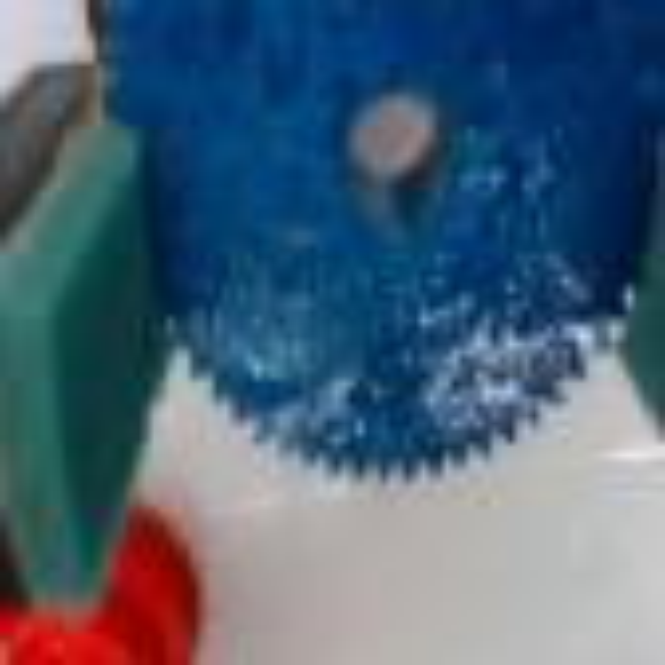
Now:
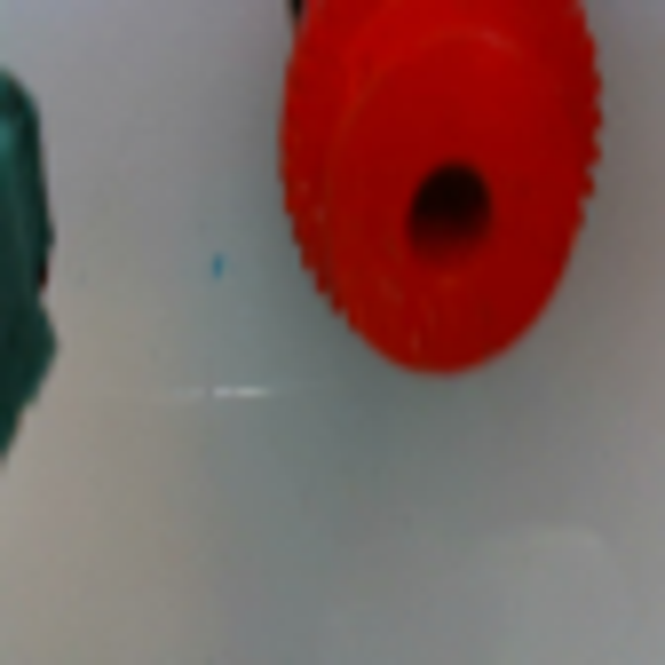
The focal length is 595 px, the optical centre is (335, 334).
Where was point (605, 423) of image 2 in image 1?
out of view
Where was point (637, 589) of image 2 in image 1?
out of view
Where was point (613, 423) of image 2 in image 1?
out of view
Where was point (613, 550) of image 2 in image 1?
out of view
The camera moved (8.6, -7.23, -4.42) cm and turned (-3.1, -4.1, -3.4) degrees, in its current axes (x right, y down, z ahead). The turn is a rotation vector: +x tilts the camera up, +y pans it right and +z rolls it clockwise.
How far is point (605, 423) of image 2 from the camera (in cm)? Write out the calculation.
In image 1: out of view, so can't triangulate
Estimated depth ≈ 33.3 cm
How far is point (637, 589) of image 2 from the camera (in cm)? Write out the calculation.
In image 1: out of view, so can't triangulate
Estimated depth ≈ 36.4 cm
